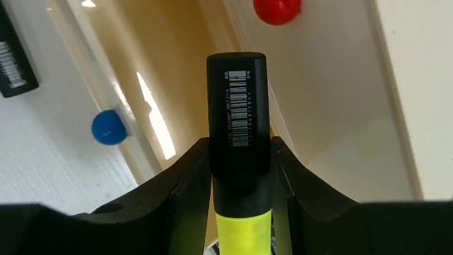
Of the right or left border of the picture, which does the blue knob sit nearer to? Return JSON.
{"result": "left"}
Which direction, left or right from the camera's perspective, does the yellow cap at (x=245, y=237) travel if someone pushes it directly toward the blue knob? Return JSON.
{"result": "left"}
